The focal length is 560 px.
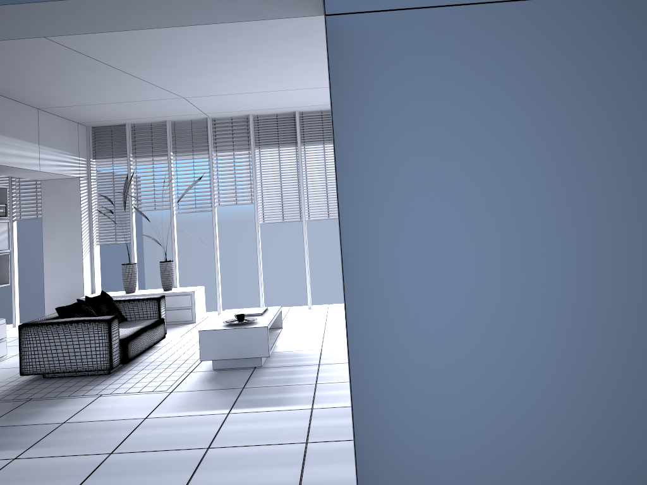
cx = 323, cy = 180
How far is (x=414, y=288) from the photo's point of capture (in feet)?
7.59

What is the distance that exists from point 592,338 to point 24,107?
7017 mm

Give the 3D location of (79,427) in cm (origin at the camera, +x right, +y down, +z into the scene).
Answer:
(-172, 174, 393)

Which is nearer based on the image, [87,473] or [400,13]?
[400,13]

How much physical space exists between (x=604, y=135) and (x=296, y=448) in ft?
7.98

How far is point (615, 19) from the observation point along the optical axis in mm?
2359

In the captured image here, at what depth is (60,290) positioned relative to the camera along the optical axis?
8.32m

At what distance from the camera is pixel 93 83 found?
633 cm

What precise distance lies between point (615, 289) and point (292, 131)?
678 cm

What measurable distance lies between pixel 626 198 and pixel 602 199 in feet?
0.32

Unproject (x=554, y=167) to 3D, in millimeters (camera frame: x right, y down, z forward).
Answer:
(965, -54, 2327)

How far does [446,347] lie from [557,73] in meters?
1.24

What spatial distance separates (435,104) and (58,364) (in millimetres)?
4589

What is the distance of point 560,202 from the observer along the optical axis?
2.32m

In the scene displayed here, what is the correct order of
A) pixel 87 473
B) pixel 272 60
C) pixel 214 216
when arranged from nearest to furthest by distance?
pixel 87 473, pixel 272 60, pixel 214 216

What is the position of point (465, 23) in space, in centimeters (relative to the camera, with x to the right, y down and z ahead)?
(61, -67, 238)

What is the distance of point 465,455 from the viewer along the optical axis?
2.26m

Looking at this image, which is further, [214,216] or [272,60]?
[214,216]

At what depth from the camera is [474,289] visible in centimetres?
230

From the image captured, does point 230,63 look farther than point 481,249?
Yes

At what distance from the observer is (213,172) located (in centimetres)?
863

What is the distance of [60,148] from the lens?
7.89 metres

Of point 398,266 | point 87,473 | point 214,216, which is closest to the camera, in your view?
point 398,266
